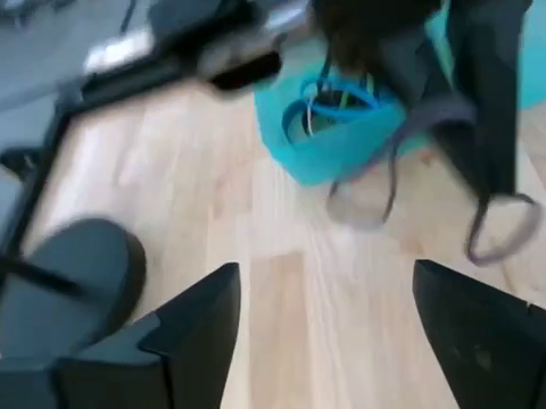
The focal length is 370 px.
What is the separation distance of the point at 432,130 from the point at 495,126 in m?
0.017

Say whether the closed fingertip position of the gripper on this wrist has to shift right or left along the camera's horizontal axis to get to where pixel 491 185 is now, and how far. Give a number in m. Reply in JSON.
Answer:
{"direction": "right", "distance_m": 0.049}

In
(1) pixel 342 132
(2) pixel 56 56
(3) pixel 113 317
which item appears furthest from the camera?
(2) pixel 56 56

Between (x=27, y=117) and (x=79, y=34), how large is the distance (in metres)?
0.891

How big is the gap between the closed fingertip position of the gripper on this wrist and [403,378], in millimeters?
168

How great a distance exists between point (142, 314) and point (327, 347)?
0.174 meters

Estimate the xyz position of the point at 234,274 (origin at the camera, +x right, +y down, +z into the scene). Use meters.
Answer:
(-0.010, 0.019, 0.098)

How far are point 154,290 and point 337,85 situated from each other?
0.262m

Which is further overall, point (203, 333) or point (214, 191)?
point (214, 191)

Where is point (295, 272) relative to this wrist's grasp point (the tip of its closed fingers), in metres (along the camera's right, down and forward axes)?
(0.003, 0.035, 0.191)

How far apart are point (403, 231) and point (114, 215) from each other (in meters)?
0.312

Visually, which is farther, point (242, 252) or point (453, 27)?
point (242, 252)

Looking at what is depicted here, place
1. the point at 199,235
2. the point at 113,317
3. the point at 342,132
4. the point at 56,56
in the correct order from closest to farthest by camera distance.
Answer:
the point at 342,132, the point at 113,317, the point at 199,235, the point at 56,56

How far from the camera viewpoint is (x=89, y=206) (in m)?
0.447

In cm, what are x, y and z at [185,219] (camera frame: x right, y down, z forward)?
(-8.7, 1.6, 37.6)

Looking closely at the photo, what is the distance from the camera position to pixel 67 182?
48.9 centimetres

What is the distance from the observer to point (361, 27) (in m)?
0.109

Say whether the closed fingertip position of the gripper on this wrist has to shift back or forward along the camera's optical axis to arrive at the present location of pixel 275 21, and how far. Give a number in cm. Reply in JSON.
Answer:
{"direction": "forward", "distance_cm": 2.4}

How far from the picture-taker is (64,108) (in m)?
0.555

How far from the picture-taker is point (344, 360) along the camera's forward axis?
0.251m

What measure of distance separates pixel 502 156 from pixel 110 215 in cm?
40.7

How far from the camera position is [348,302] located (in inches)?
10.63

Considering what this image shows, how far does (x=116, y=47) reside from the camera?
2.085ft

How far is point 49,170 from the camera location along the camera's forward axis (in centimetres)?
50.8

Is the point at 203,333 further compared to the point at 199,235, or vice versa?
the point at 199,235

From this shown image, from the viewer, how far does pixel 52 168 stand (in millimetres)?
514

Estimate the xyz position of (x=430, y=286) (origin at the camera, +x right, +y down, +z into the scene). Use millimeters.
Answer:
(41, 21, 93)
